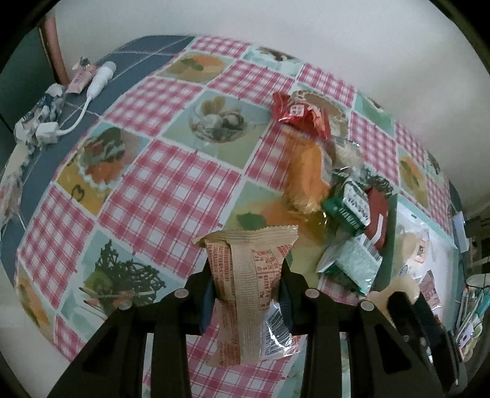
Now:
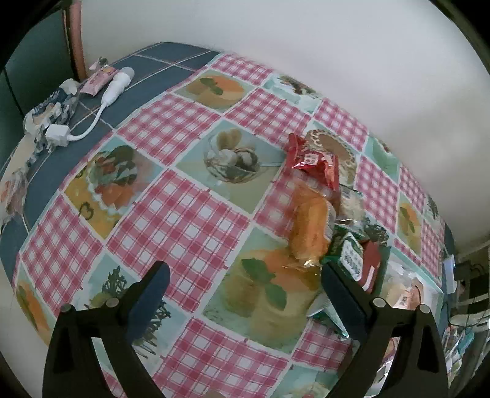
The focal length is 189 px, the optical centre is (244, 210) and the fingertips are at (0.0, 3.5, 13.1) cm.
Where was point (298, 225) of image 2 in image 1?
[293, 173]
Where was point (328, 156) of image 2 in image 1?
[315, 108]
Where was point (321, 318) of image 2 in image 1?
[333, 274]
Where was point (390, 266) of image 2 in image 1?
[400, 215]
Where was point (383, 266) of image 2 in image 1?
[392, 215]
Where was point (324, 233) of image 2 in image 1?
[321, 176]
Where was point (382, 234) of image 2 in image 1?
[386, 185]
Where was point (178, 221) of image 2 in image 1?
[167, 184]
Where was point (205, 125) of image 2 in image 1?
[188, 97]
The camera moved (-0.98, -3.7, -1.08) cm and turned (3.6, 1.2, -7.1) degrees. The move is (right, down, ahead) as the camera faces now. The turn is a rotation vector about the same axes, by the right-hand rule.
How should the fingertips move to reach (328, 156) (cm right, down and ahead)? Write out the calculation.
Match in image 1: (315, 108)
Lens distortion: too large to triangulate
Depth ≈ 22.3 cm
Right of the camera ≈ 11.1 cm
Down from the camera ≈ -7.1 cm
Offset = (right, down, depth) − fingertips = (11.1, -7.1, 22.3) − (0.0, 3.5, 13.1) = (11.1, -10.6, 9.2) cm
Between the fingers? no
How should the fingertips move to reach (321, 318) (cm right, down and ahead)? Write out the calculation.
Match in image 1: (333, 274)
Lens distortion: too large to triangulate
Depth ≈ 17.5 cm
Right of the camera ≈ 8.7 cm
Down from the camera ≈ 12.2 cm
Offset = (right, down, depth) − fingertips = (8.7, 12.2, 17.5) − (0.0, 3.5, 13.1) = (8.7, 8.7, 4.4) cm
Between the fingers? no
